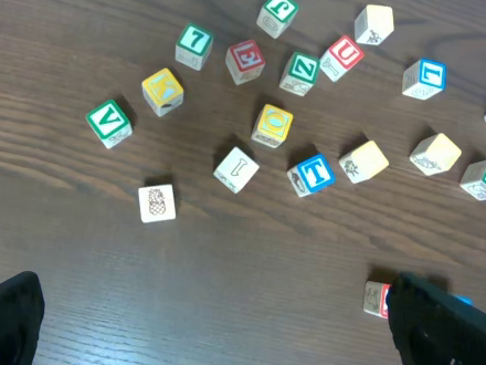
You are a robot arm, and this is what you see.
The cube near (434, 156) has a width of 4.0 centimetres.
The image puts the cube near (434, 156) at a depth of 36.6 centimetres.
The scene depth at the block near (107, 121) is 33.2 centimetres.
